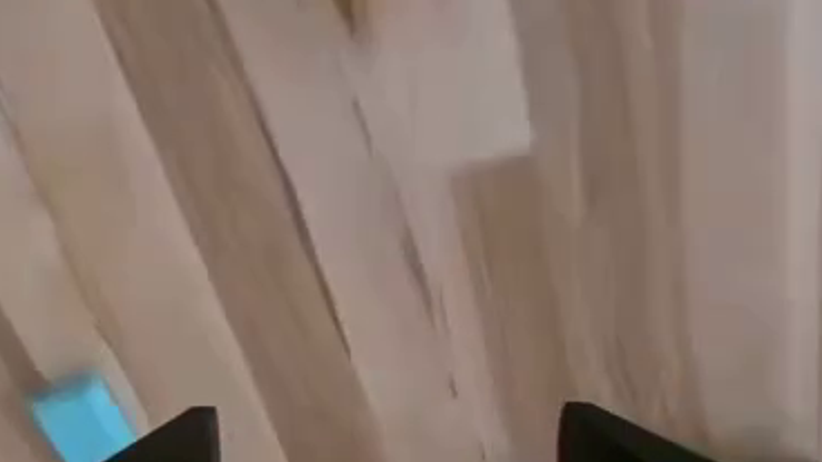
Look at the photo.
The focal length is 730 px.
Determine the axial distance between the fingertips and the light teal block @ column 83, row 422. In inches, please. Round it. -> 7
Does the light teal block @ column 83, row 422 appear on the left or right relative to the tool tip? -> left
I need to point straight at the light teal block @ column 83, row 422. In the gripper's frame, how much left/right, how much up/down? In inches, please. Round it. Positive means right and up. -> (-5, -4)
